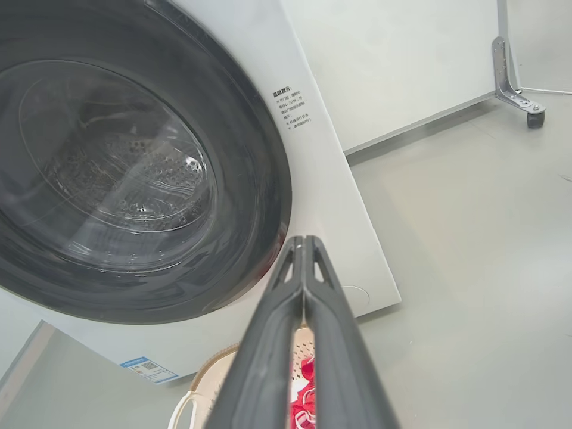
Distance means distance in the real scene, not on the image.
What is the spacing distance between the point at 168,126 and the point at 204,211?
5.05 inches

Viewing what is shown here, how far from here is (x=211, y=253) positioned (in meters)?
0.468

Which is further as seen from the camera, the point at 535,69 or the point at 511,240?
the point at 535,69

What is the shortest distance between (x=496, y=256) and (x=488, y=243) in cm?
4.0

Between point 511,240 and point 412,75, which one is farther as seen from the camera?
point 412,75

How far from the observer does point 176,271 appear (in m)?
0.489

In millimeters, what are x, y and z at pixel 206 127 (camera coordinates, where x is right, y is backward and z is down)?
(-95, -380, -104)

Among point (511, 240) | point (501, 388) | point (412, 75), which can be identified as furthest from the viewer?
point (412, 75)

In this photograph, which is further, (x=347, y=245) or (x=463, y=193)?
(x=463, y=193)

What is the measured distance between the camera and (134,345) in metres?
0.587

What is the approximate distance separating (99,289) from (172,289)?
121mm

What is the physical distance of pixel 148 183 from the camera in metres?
0.482

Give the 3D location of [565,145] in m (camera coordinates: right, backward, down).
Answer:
(0.721, -0.698, -0.182)

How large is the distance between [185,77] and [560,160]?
33.47 inches

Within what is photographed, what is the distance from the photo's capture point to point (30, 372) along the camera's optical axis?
106.4cm

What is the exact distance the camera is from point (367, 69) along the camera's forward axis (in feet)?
2.986

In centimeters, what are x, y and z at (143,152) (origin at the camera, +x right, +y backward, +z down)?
(-20.2, -45.4, -8.7)

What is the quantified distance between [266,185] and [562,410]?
495mm

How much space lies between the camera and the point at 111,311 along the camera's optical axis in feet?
1.664

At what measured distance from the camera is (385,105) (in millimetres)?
966

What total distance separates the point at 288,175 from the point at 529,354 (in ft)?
1.483

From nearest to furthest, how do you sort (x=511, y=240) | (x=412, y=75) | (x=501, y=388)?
(x=501, y=388) → (x=511, y=240) → (x=412, y=75)

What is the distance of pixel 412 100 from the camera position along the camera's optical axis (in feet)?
3.112
